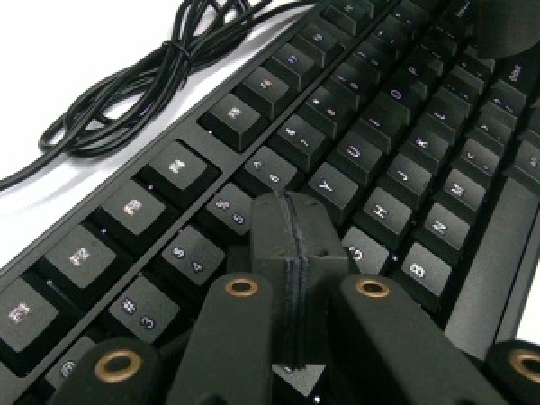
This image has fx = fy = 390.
**Need depth of pixel (530,175) from the camera. (in millimeters)**
~156 millimeters

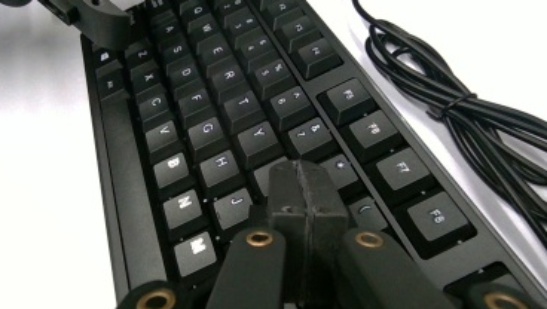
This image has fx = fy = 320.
**Need depth of pixel (287,91) from the camera. (in millimeters)**
~141 millimeters

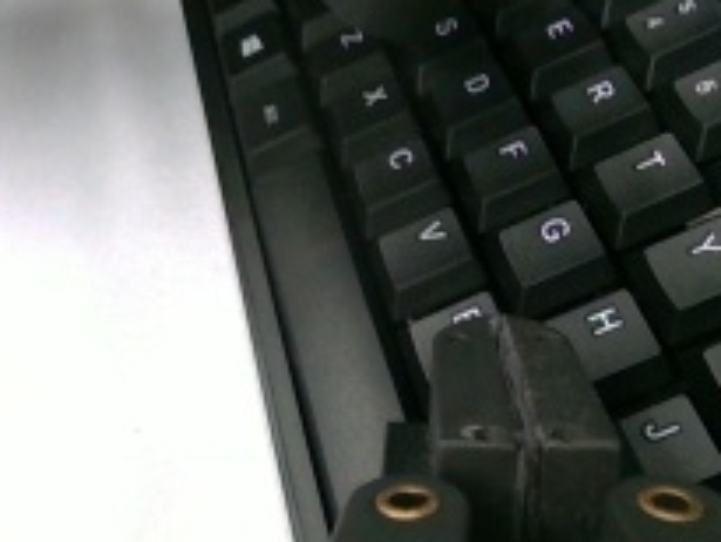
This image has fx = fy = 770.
**Need depth of pixel (100,262) from the camera. (in millimeters)**
~184 millimeters

